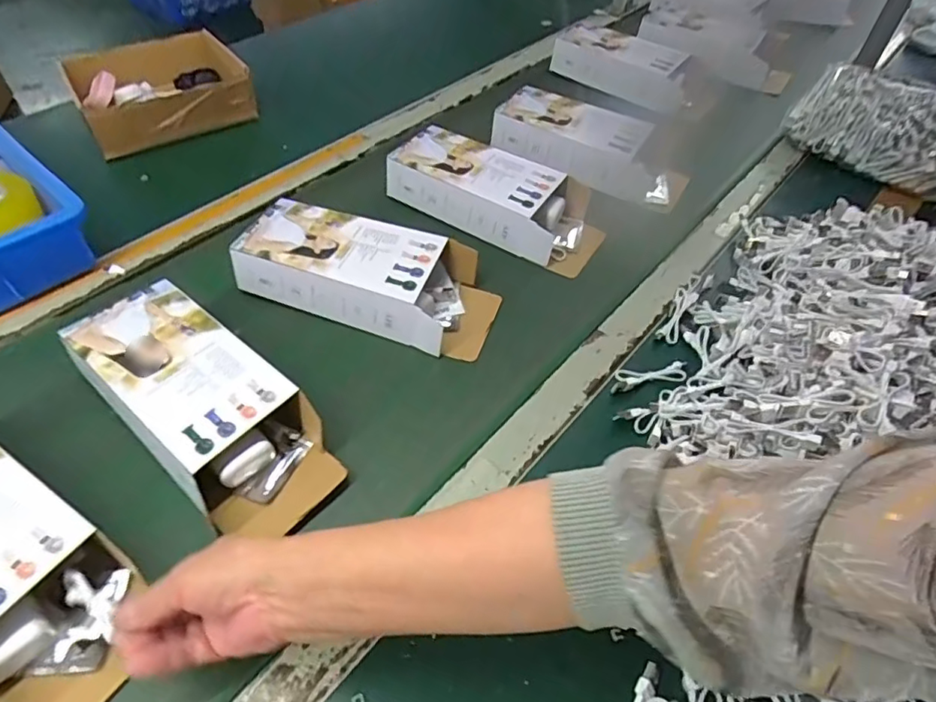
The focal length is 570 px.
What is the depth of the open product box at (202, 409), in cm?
46.6
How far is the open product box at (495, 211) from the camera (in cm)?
66.5
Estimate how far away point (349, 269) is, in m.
0.55
